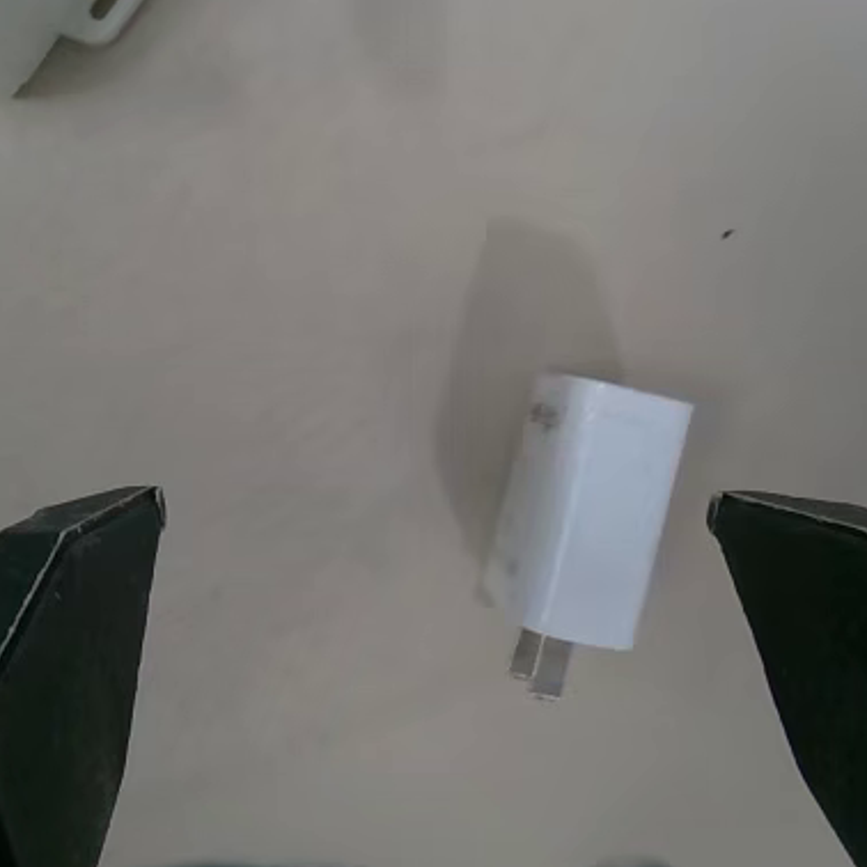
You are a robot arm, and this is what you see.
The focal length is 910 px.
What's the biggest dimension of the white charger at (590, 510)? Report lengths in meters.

Probably 0.063 meters.

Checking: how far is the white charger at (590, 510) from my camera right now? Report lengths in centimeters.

Roughly 16.9 centimeters from the viewpoint.

